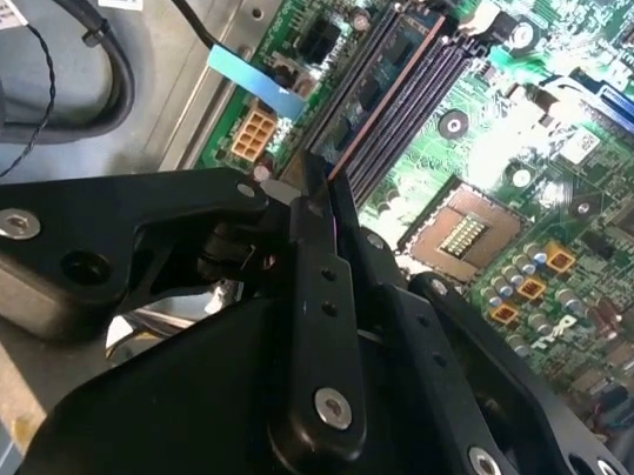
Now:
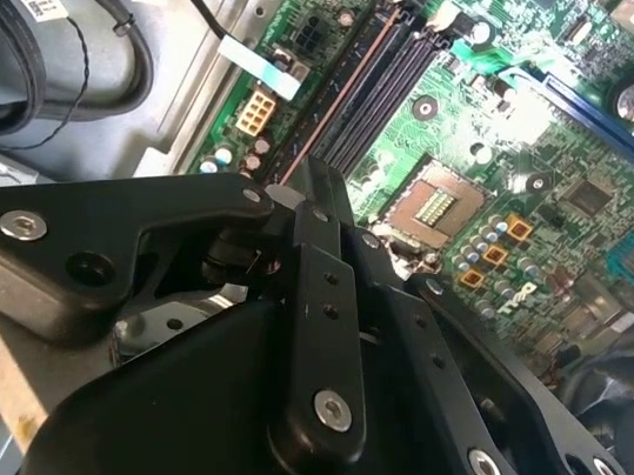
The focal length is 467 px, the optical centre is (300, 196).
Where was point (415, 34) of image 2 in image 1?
[444, 39]
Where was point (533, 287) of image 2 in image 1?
[572, 320]
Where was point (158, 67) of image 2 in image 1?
[139, 81]
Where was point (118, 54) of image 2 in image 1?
[92, 67]
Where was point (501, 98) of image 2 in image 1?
[544, 111]
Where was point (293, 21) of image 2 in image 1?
[296, 25]
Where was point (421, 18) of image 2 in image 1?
[452, 19]
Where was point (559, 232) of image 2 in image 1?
[605, 261]
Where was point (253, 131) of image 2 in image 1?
[251, 155]
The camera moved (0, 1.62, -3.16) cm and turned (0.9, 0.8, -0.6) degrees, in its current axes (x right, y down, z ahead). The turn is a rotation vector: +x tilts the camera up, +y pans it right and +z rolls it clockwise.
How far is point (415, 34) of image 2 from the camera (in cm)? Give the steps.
Same point in image 1: (444, 39)
Lens distortion: small
Corrected for the turn = (444, 39) rotated by (-0.9, -0.8, 0.6) degrees = (438, 49)
Disparity in x = 438 - 415 = 23 px
Pixels from centre = 438 - 300 = 138 px
Depth = (focal length * move right - pixels from centre * move ahead) / disparity = (467 * 0 - 138 * (-3.16)) / 23 = (0 - (-436.08)) / 23 = 436.08 / 23 = 19.0 cm
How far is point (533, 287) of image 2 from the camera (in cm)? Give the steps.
Same point in image 1: (572, 320)
Lens distortion: small
Corrected for the turn = (572, 320) rotated by (-0.9, -0.8, 0.6) degrees = (563, 330)
Disparity in y = 330 - 287 = 43 px
Pixels from centre = 330 - 196 = 134 px
Depth = (focal length * move down - pixels from centre * move ahead) / disparity = (467 * 1.62 - 134 * (-3.16)) / 43 = (756.54 - (-423.44)) / 43 = 1179.98 / 43 = 27.4 cm
